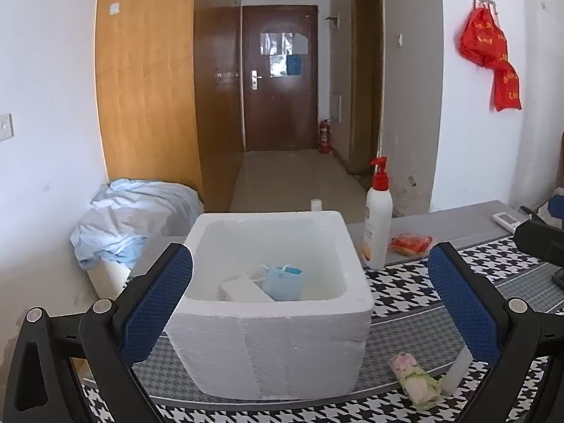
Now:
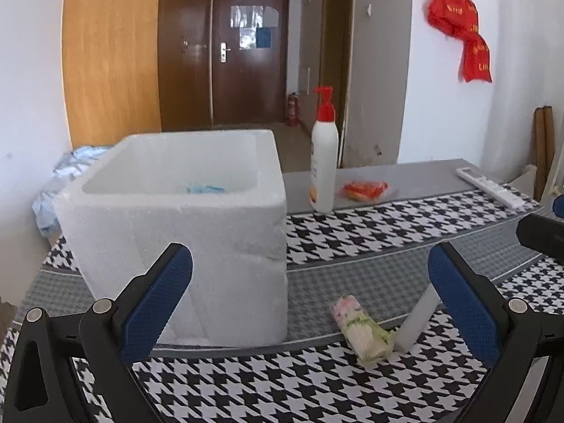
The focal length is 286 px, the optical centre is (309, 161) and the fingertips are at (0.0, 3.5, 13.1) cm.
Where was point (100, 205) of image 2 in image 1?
[215, 315]
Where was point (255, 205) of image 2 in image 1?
[352, 311]
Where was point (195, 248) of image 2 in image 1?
[298, 341]
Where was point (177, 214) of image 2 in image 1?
[287, 322]
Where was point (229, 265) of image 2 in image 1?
[323, 349]
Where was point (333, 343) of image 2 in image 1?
[392, 390]
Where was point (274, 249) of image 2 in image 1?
[360, 336]
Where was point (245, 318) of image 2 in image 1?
[326, 380]
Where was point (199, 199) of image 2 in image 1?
[305, 308]
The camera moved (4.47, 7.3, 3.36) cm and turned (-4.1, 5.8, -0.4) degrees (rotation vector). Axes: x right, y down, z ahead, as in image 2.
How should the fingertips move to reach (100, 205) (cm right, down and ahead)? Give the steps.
Same point in image 1: (215, 315)
Lens distortion: too large to triangulate
Estimated depth ~ 15.0 cm
Right of the camera ~ -13.7 cm
Down from the camera ~ 2.9 cm
From the fingertips = (right, down, depth) - fingertips = (-13.7, 2.9, 15.0) - (0.0, 3.5, 13.1) = (-13.7, -0.6, 1.9) cm
Between the fingers? no
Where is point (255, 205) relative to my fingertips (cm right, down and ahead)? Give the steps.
Same point in image 1: (352, 311)
Lens distortion: too large to triangulate
Estimated depth ~ 17.0 cm
Right of the camera = (x - centre x) * depth / focal length = (255 - 309) * 17.0 / 286 = -3.2 cm
Down from the camera = (y - centre y) * depth / focal length = (205 - 161) * 17.0 / 286 = 2.6 cm
From the fingertips = (right, down, depth) - fingertips = (-3.2, 2.6, 17.0) - (0.0, 3.5, 13.1) = (-3.2, -0.9, 3.9) cm
Between the fingers? no
